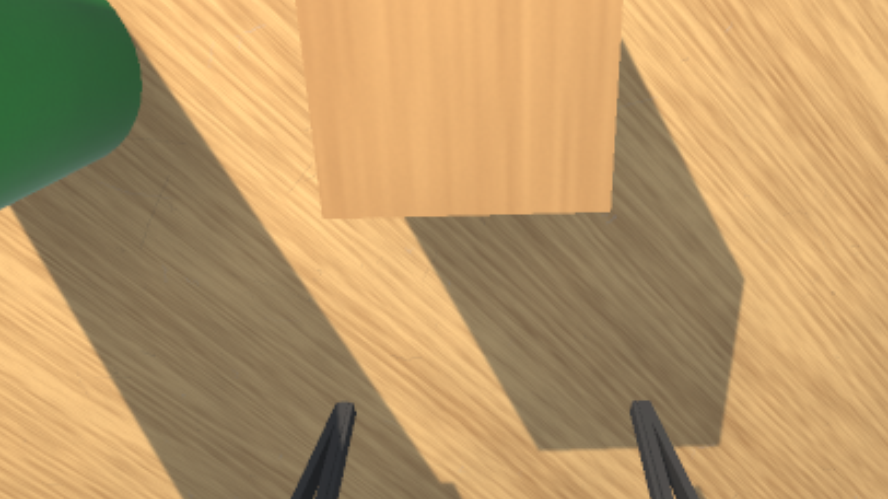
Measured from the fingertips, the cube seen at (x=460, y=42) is 8.4 cm away.
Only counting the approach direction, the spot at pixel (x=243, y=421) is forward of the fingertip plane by 1.6 cm.
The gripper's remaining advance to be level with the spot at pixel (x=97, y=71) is 2.9 cm.
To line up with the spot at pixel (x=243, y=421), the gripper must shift left.
